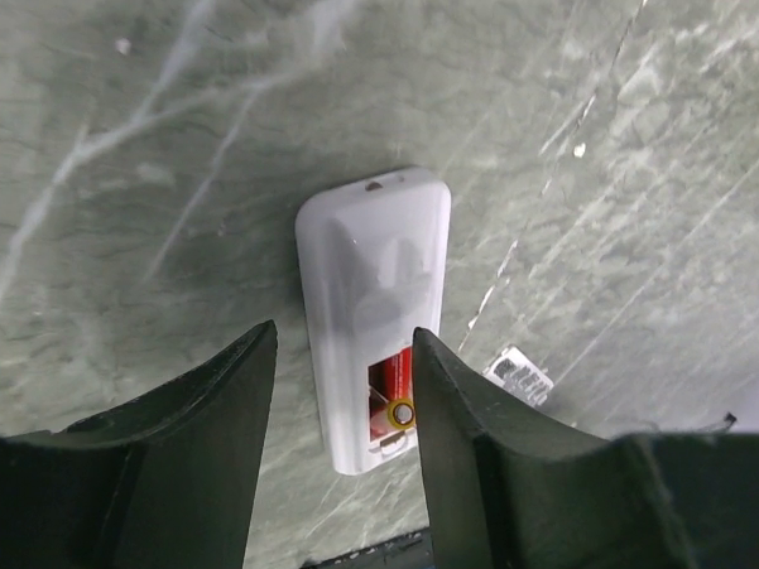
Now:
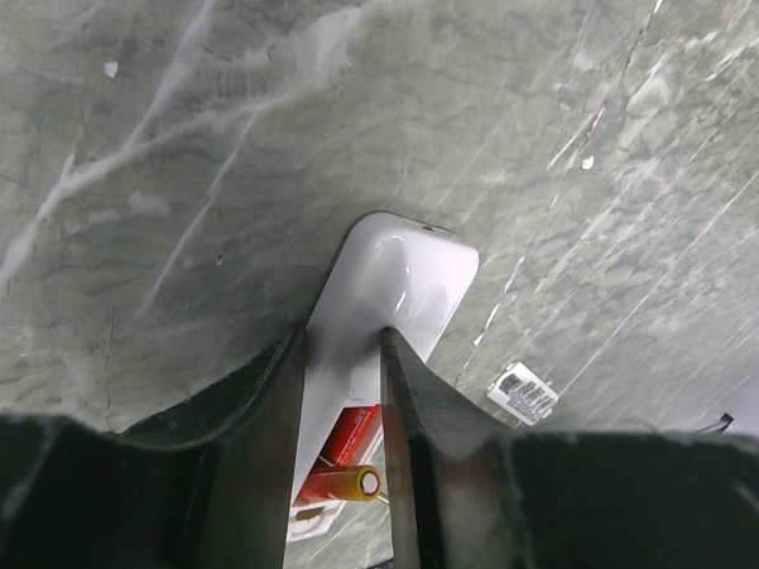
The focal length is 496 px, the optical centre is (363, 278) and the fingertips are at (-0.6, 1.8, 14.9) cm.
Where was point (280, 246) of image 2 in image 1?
[279, 220]
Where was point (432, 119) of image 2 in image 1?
[424, 101]
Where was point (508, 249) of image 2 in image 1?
[501, 233]
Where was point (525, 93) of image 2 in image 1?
[516, 80]
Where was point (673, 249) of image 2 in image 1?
[669, 240]
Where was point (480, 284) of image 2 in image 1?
[473, 267]
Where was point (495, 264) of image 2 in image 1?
[488, 247]
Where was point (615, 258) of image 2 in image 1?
[609, 246]
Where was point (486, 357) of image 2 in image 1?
[481, 340]
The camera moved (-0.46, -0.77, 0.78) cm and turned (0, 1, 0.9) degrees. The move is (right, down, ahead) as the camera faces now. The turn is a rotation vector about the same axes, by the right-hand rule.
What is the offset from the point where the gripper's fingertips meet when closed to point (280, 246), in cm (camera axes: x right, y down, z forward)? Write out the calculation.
Same point in image 1: (279, 220)
Lens distortion: small
Without the rotation = (279, 220) rotated by (0, -1, -0.9) degrees = (269, 221)
Shift in y = 221 - 246 = -25 px
Pixels from centre = 221 - 278 = -57 px
Depth = (focal length · move down - pixels from centre · move ahead) / shift = (496 · (-0.77) - (-57) · 0.78) / (-25) = (-381.92 - (-44.46)) / (-25) = -337.46 / (-25) = 13.5 cm
Right of the camera = (x - centre x) · depth / focal length = (280 - 363) · 13.5 / 496 = -2.3 cm
Down from the camera = (y - centre y) · depth / focal length = (246 - 278) · 13.5 / 496 = -0.9 cm
Offset = (right, down, depth) - fingertips = (-2.3, -0.9, 13.5) - (-0.6, 1.8, 14.9) = (-1.7, -2.7, -1.4) cm
Is that point where the fingertips would close? no
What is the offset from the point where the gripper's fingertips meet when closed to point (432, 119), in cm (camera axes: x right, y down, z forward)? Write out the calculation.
Same point in image 1: (424, 101)
Lens distortion: small
Without the rotation = (424, 101) rotated by (0, -1, -0.9) degrees = (412, 100)
Shift in x = 412 - 432 = -20 px
Pixels from centre = 412 - 363 = 49 px
Depth = (focal length · move right - pixels from centre · move ahead) / shift = (496 · (-0.46) - 49 · 0.78) / (-20) = (-228.16 - 38.22) / (-20) = -266.38 / (-20) = 13.3 cm
Right of the camera = (x - centre x) · depth / focal length = (432 - 363) · 13.3 / 496 = 1.9 cm
Down from the camera = (y - centre y) · depth / focal length = (119 - 278) · 13.3 / 496 = -4.3 cm
Offset = (right, down, depth) - fingertips = (1.9, -4.3, 13.3) - (-0.6, 1.8, 14.9) = (2.5, -6.1, -1.6) cm
Is that point where the fingertips would close? no
